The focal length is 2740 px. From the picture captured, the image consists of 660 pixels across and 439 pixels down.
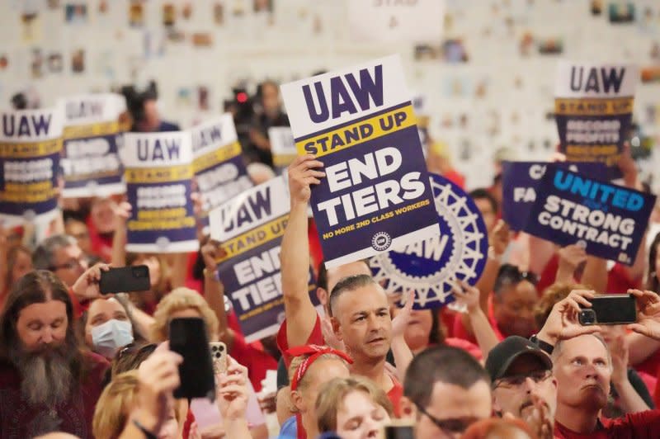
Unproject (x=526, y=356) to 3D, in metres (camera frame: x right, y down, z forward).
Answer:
(0.64, 0.44, 8.91)

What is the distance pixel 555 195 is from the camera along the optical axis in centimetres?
1331

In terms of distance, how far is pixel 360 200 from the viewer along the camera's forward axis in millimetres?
10562

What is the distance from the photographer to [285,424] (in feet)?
32.1

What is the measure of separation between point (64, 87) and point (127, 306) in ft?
48.1

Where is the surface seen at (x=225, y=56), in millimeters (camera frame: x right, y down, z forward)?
(-1041, -1626, 27344)

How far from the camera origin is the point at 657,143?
1120 inches

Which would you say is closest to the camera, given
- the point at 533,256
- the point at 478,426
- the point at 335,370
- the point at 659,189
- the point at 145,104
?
the point at 478,426

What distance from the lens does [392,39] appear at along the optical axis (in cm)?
1773

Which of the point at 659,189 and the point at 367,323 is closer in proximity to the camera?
the point at 367,323

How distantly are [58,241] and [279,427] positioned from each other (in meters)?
3.67

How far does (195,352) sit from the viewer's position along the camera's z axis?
23.5ft

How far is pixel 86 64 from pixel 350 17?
9.47 m

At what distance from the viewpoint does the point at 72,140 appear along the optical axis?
781 inches

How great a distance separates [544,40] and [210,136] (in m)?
10.6

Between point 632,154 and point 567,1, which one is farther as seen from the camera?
point 567,1

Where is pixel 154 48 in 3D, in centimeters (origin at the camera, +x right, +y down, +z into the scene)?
(-173, -169, 2703)

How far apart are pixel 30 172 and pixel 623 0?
12.5m

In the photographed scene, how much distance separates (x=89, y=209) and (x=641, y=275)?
6340mm

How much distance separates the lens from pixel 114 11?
1055 inches

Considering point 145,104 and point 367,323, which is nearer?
point 367,323

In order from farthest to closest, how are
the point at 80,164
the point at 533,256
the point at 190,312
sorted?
the point at 80,164 → the point at 533,256 → the point at 190,312

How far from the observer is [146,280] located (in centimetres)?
1127
